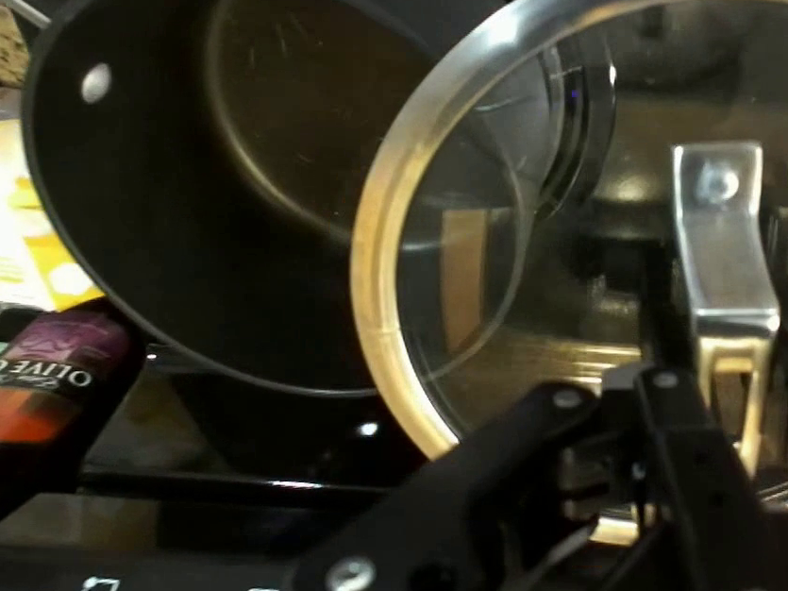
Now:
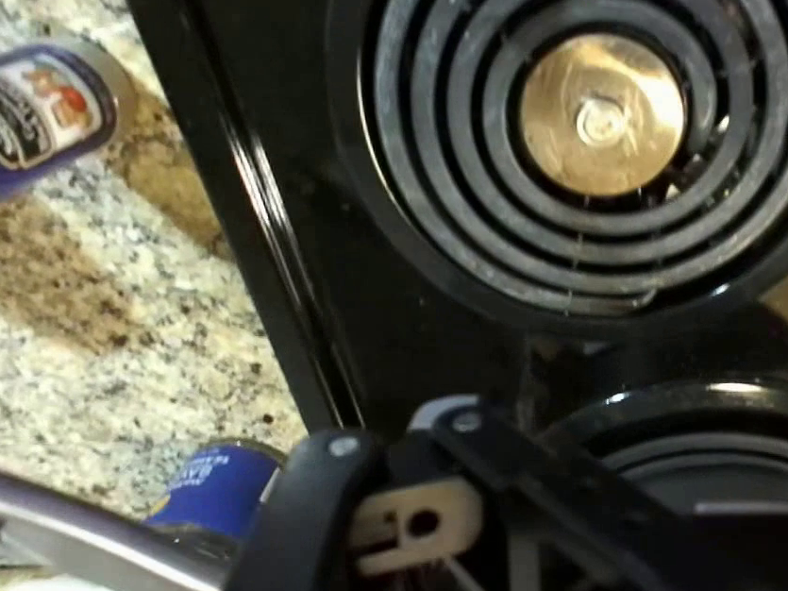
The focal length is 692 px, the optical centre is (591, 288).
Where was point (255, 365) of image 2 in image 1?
out of view
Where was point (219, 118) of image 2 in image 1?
out of view
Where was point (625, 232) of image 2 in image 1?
out of view
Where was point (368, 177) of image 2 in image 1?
out of view
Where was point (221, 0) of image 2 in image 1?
out of view
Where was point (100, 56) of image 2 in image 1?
out of view
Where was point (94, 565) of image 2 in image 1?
out of view
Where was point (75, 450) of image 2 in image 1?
out of view
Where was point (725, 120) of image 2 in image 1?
out of view
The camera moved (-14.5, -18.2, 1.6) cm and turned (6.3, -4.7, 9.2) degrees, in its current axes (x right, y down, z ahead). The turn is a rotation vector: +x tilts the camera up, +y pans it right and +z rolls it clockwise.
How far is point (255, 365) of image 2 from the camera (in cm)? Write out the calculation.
Match in image 1: out of view, so can't triangulate
Depth: about 36.0 cm
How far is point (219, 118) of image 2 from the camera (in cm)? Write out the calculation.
Match in image 1: out of view, so can't triangulate
Depth: about 23.4 cm
